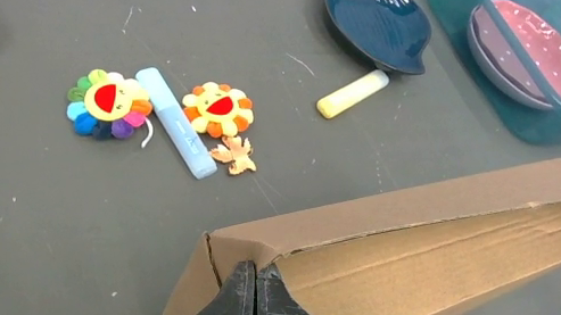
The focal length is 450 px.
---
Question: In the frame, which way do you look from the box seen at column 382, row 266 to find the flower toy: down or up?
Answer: up

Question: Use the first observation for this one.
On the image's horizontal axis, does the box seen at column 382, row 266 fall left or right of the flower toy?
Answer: right

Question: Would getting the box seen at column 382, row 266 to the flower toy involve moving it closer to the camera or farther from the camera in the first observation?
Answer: farther

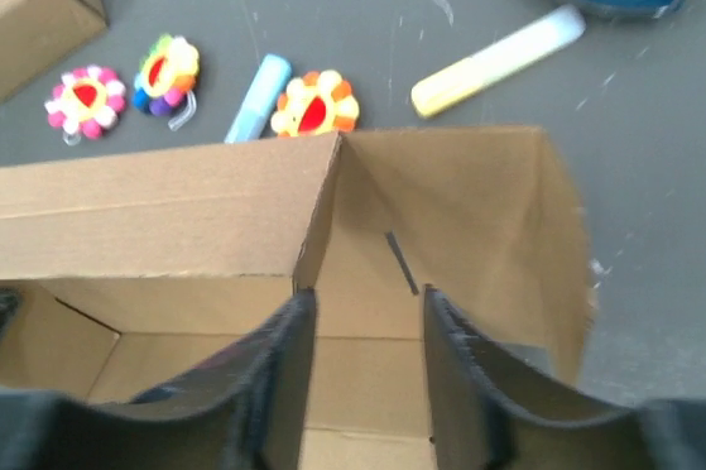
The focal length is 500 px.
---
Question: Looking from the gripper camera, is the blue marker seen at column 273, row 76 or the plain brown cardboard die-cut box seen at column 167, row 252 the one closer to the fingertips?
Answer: plain brown cardboard die-cut box

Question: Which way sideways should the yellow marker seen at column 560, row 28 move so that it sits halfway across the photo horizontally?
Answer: left

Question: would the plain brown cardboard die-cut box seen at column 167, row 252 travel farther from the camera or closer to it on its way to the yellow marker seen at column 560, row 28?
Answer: farther

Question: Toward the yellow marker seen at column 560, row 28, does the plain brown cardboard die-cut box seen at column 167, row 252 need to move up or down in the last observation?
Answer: up

